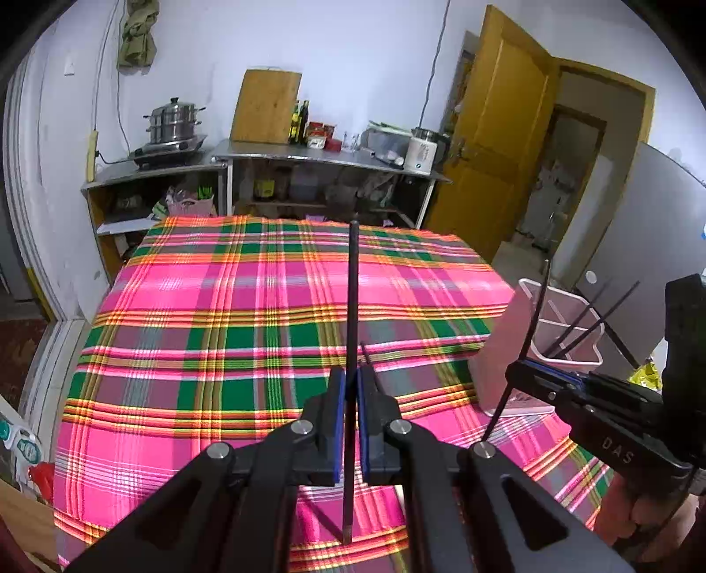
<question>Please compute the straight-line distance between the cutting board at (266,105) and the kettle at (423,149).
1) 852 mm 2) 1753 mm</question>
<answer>1</answer>
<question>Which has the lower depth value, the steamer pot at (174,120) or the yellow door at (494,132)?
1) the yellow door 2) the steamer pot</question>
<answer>2</answer>
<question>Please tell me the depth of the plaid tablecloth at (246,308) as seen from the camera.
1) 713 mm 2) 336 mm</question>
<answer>2</answer>
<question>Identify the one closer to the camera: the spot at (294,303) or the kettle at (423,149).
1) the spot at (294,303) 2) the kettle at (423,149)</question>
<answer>1</answer>
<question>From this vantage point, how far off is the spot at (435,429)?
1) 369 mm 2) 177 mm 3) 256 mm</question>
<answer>3</answer>
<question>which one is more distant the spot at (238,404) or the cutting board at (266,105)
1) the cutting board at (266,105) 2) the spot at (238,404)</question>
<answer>1</answer>
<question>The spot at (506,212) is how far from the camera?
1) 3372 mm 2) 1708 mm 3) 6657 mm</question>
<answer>2</answer>
